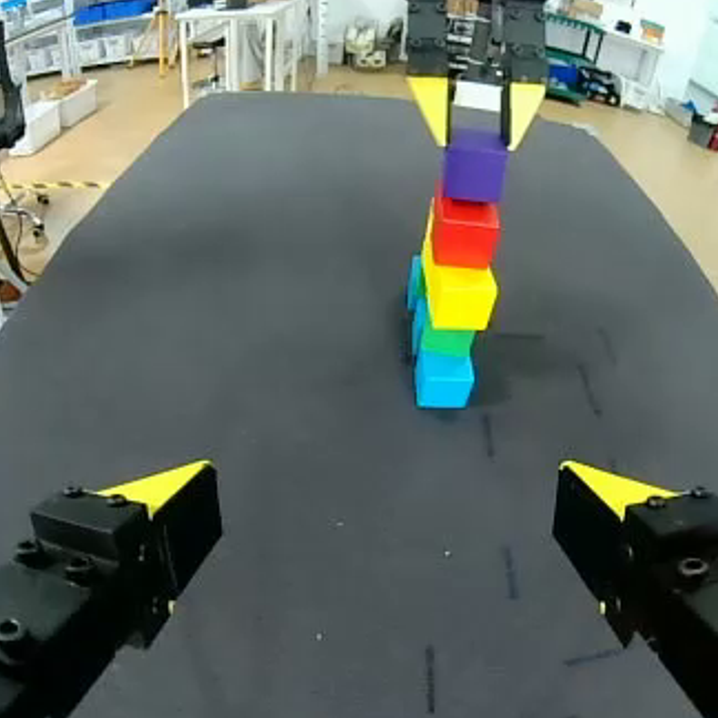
**Question:** If the purple cube at pixel (475,156) were pushed directly toward the centre of the photo, which way would it move in the image, right or left?
**Answer:** left

**Question:** For someone behind the camera facing the same way, is the purple cube at pixel (475,156) on their right-hand side?
**Answer:** yes

